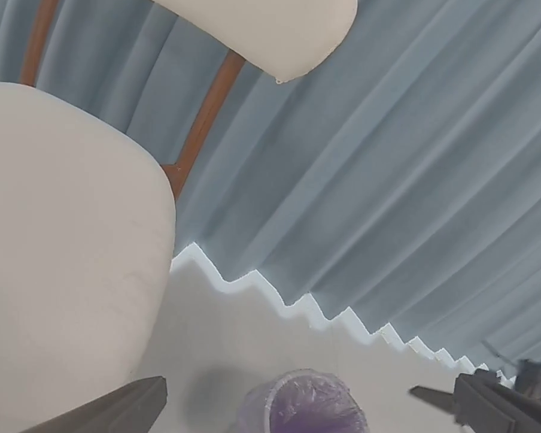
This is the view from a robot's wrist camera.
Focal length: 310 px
<question>How much more remote from the camera is the spot at (73, 92) than the spot at (43, 251)?</question>
<answer>34.2 cm</answer>
<question>Tell me the distance between the spot at (443, 96) and the spot at (471, 185).</question>
<answer>23.3 cm</answer>
<question>distance from camera to the spot at (540, 336)?</question>
<answer>110.4 cm</answer>
<question>Quick check: how far is the spot at (73, 92) from the spot at (373, 176)?</question>
<answer>68.1 cm</answer>
<question>At what distance from the camera does the spot at (373, 176) appear?</question>
<answer>69.8 cm</answer>
<question>From the camera, how far is the spot at (443, 96)?</question>
<answer>58.7 cm</answer>
<question>how far apart the spot at (504, 405) and the spot at (43, 251)</question>
<answer>30.2 cm</answer>
